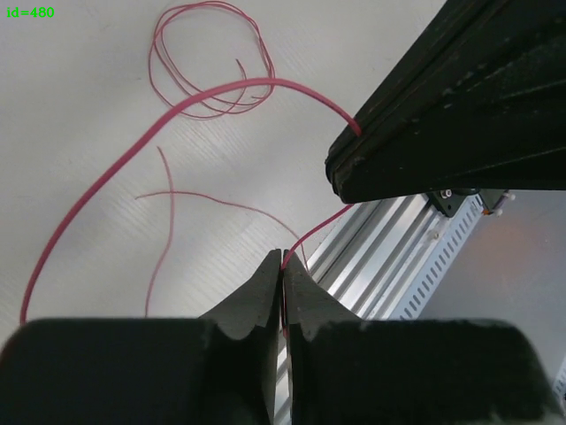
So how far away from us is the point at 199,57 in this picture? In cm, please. It's about 30.2 cm away.
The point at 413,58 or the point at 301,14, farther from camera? The point at 301,14 is the more distant one.
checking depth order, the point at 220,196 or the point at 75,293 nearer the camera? The point at 75,293 is nearer.
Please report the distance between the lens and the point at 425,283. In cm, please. 43.4 cm from the camera.
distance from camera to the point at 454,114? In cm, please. Close to 6.8 cm.
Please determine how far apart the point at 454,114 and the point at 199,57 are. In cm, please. It's about 28.5 cm.
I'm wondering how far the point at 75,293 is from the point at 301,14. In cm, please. They're about 32.8 cm apart.
